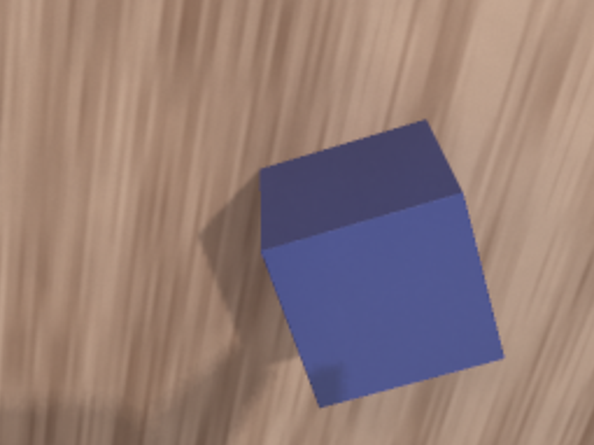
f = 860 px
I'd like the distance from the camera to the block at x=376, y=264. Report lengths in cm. 24.0 centimetres
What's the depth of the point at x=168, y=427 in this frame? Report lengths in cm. 33.5 centimetres
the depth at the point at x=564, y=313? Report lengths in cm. 31.8 centimetres
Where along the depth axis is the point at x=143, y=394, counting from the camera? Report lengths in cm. 32.8 centimetres
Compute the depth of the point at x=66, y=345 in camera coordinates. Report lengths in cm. 31.6 centimetres
